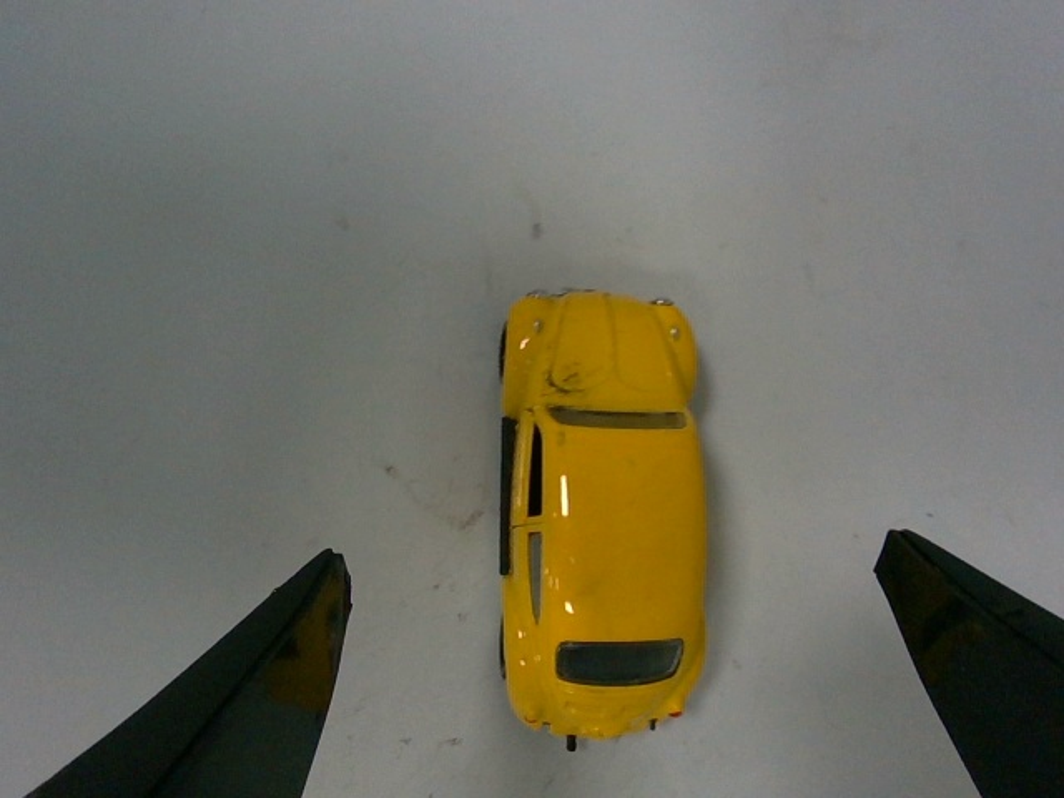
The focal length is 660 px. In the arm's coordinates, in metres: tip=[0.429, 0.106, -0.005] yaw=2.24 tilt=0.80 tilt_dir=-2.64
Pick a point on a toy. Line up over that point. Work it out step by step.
Toy: pixel (604, 489)
Where the gripper would land: (542, 561)
Offset right in the image ≈ 0.012 m
Offset up in the image ≈ 0.013 m
Image right, in the arm's axes = (cos(yaw), sin(yaw)) = (cos(2.24), sin(2.24)) = (-0.620, 0.784)
Image up, in the arm's axes = (-sin(yaw), cos(yaw)) = (-0.784, -0.620)
Move = offset right × image right + offset up × image up = 0.012 × (-0.620, 0.784) + 0.013 × (-0.784, -0.620) = (-0.018, 0.001) m
Target = tip + move = (0.429, 0.106) + (-0.018, 0.001) = (0.411, 0.107) m
Distance to move = √((-0.018)² + 0.001²) = 0.018 m
Lined up before the move (within 0.02 m)? 0.018 < 0.02, so yes
